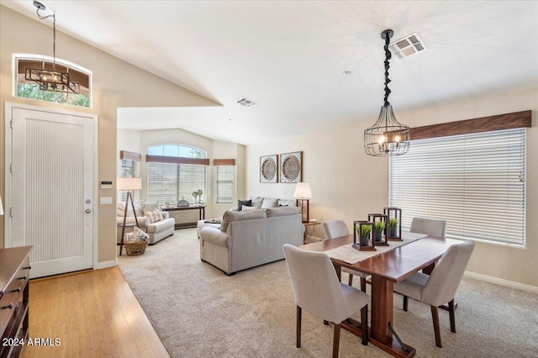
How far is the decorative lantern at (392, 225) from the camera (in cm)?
286.6
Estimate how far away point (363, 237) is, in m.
2.47
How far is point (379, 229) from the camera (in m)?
2.62
